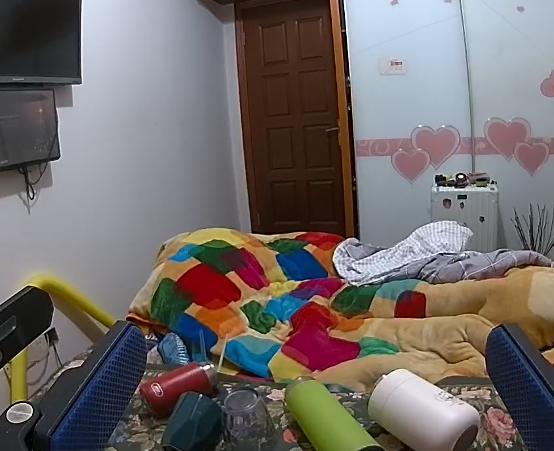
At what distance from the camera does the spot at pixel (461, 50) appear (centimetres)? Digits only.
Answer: 196
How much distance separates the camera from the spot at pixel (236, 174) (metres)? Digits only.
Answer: 3.24
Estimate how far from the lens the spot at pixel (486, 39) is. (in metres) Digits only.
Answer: 1.88
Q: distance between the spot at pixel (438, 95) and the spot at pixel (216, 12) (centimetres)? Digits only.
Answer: 183
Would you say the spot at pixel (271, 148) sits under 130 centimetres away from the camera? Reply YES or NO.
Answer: NO
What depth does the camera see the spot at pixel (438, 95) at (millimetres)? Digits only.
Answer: 2071
